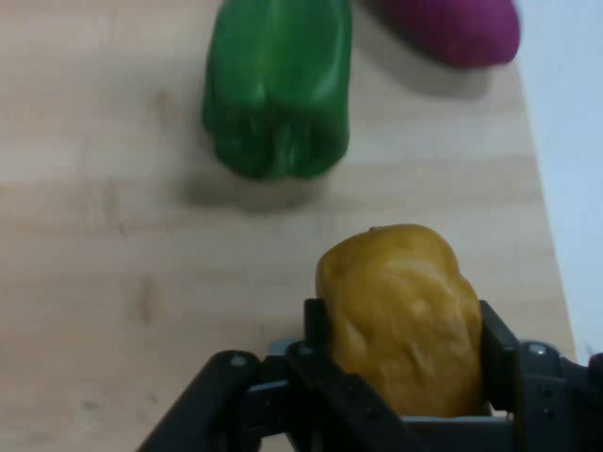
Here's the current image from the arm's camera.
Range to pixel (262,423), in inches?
5.0 in
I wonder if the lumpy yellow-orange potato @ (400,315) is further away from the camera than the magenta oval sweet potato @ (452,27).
no
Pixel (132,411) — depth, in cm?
25.8 cm
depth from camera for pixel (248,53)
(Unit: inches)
9.5 in
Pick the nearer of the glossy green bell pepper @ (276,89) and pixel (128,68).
the glossy green bell pepper @ (276,89)
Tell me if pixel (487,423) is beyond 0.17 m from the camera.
no
